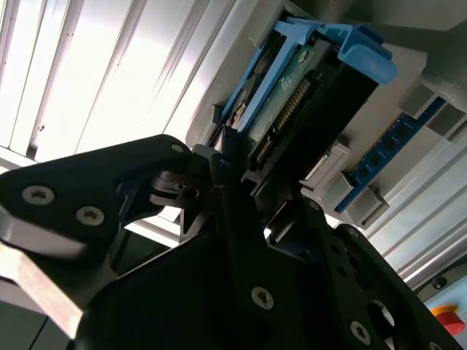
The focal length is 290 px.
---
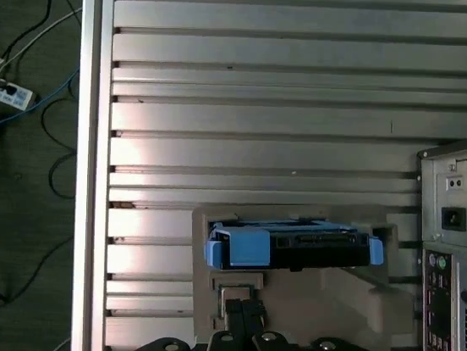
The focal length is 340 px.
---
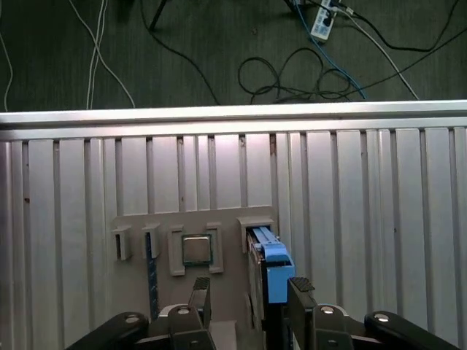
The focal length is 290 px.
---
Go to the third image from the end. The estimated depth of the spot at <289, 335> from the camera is 6.3 centimeters.
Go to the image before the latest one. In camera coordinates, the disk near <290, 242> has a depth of 22.4 centimeters.
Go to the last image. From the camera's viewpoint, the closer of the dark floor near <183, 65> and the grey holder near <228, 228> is the grey holder.
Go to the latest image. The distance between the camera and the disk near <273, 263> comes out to 21.4 centimeters.
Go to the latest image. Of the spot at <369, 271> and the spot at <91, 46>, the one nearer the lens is the spot at <369, 271>.
